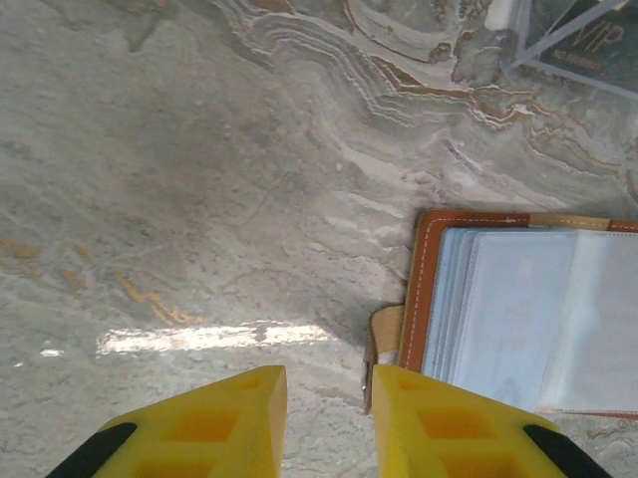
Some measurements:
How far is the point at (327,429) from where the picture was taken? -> 171 millimeters
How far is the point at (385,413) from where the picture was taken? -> 75 millimeters
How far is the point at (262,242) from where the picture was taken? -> 140 millimeters
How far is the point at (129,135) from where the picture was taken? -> 117 millimeters
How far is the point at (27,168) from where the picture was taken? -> 111 millimeters
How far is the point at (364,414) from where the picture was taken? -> 176 millimeters
